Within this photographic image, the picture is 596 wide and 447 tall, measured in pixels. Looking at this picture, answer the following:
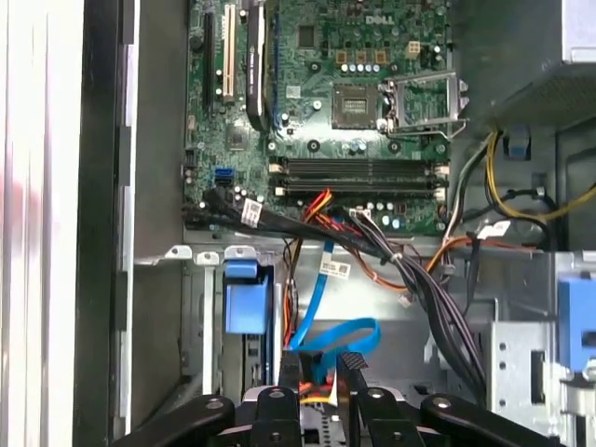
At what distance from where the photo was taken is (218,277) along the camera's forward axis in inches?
8.30

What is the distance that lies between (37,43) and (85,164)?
28.3 cm

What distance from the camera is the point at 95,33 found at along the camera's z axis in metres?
0.189

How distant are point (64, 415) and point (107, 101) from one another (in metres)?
0.333

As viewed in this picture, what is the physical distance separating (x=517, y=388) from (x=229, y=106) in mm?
310

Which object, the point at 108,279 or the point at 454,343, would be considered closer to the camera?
the point at 108,279

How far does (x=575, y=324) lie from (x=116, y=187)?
0.246 metres

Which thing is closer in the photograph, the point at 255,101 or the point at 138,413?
the point at 138,413

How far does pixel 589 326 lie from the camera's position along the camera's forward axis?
18.5 centimetres

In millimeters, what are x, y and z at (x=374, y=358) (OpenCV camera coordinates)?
(76, 127, 355)

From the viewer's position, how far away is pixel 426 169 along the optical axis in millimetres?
334

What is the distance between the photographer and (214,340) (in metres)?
0.209

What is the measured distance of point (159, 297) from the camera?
11.61 inches

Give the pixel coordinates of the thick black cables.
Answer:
[438, 308]

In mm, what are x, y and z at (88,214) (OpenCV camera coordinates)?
(-106, -7, 187)

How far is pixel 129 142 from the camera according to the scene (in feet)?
0.636

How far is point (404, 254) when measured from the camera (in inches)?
11.11
